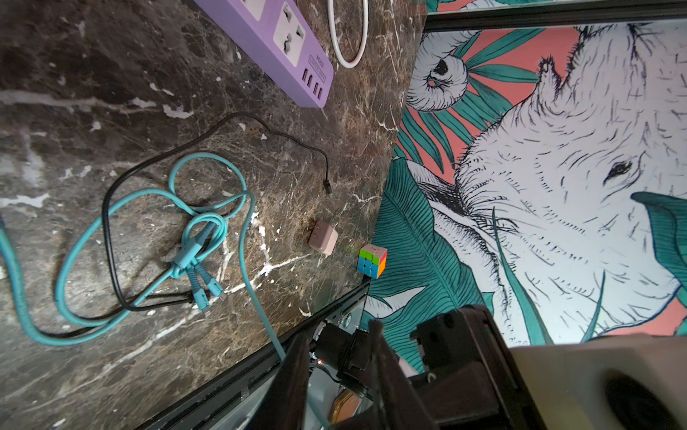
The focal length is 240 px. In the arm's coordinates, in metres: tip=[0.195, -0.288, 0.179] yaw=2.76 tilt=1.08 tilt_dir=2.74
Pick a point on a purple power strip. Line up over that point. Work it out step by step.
Purple power strip: pixel (266, 25)
Spot straight below the gripper: (124, 231)
Error right in the picture ~ 0.122 m
Error up in the picture ~ 0.119 m
Picture right, in the arm's axes = (cos(yaw), sin(yaw)) = (cos(2.76), sin(2.76)) = (-0.928, 0.372)
Picture up, in the arm's axes = (-sin(yaw), cos(yaw)) = (-0.372, -0.928)
Move = error right * picture right + error up * picture up = 0.122 * (-0.928, 0.372) + 0.119 * (-0.372, -0.928) = (-0.157, -0.065) m
New position = tip + move = (0.195, -0.288) + (-0.157, -0.065) = (0.038, -0.353) m
Distance to move = sqrt((-0.157)**2 + (-0.065)**2) = 0.170 m
Lined up already (within 0.02 m)? 0.170 >= 0.02, so no
